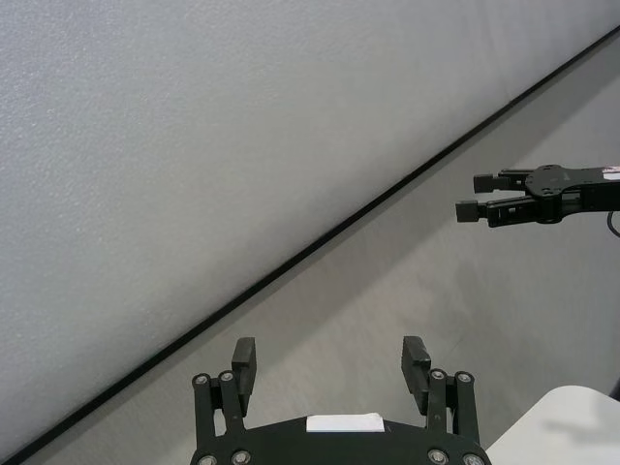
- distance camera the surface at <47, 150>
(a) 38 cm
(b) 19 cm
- (a) 38 cm
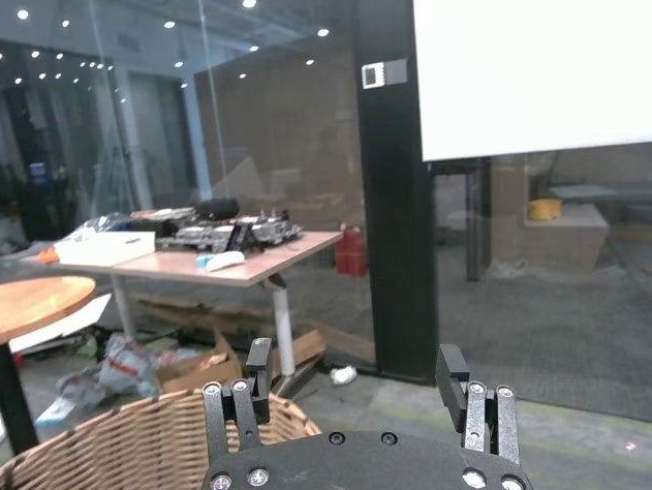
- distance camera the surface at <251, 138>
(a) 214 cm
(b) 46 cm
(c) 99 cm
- (a) 214 cm
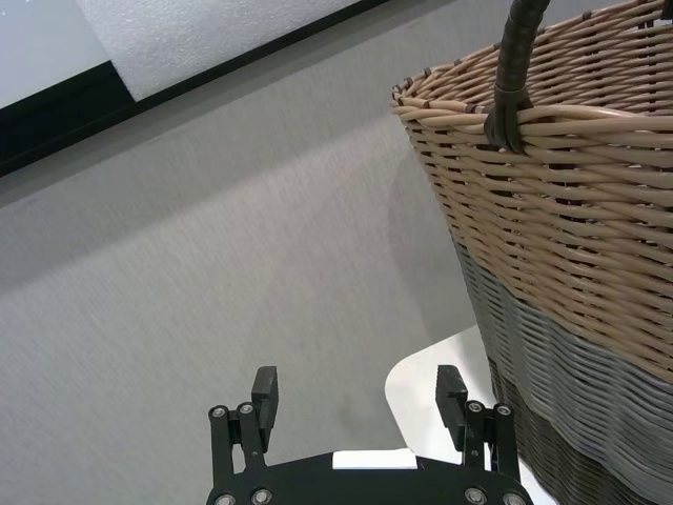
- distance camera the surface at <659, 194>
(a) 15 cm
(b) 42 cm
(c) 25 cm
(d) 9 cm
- (a) 15 cm
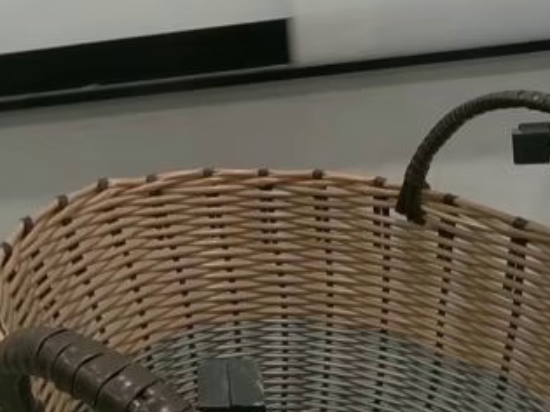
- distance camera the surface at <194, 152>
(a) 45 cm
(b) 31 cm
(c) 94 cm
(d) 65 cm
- (d) 65 cm
